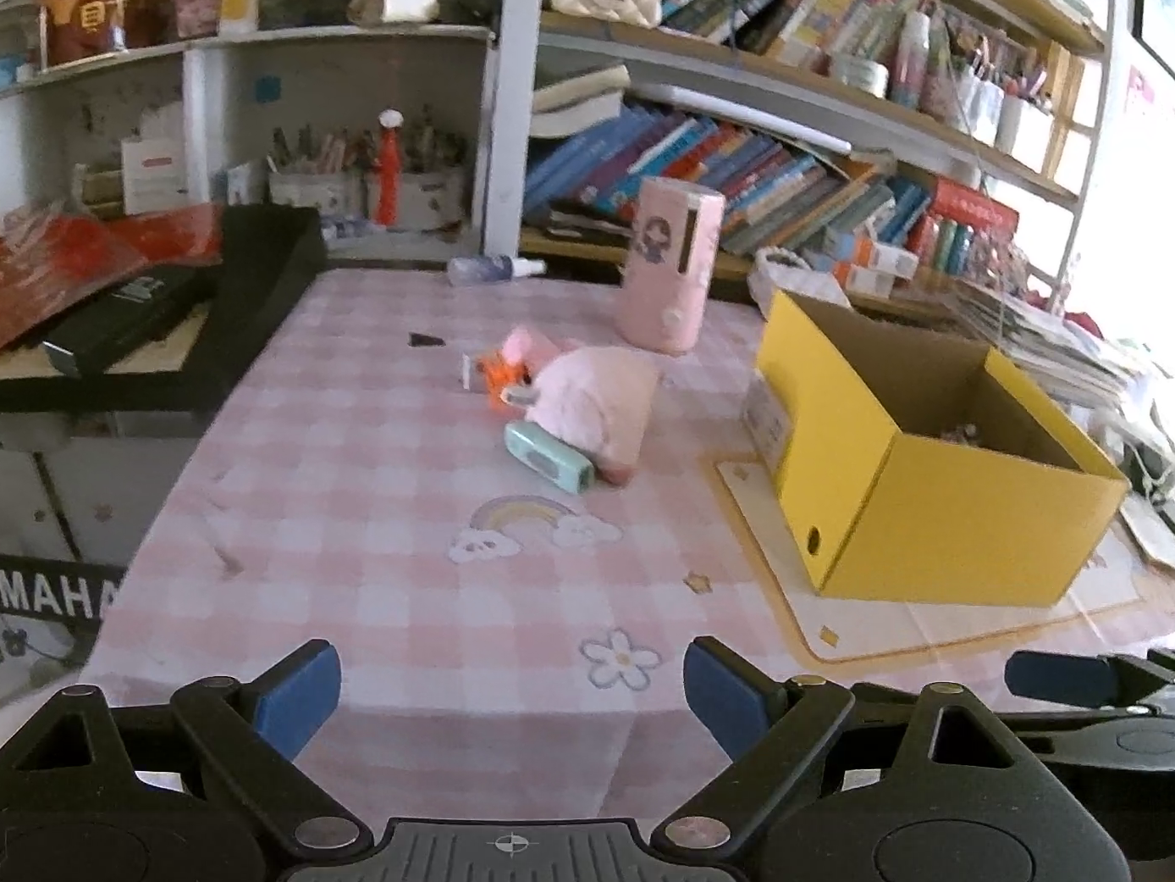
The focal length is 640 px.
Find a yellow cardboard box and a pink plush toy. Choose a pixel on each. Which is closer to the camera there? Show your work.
Yellow cardboard box: at (895, 512), depth ~ 30.5 cm
Pink plush toy: at (594, 397), depth ~ 38.3 cm
Compare the depths: 30.5 < 38.3
Answer: yellow cardboard box
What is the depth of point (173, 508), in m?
0.351
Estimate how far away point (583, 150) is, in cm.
72.4
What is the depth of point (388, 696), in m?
0.272
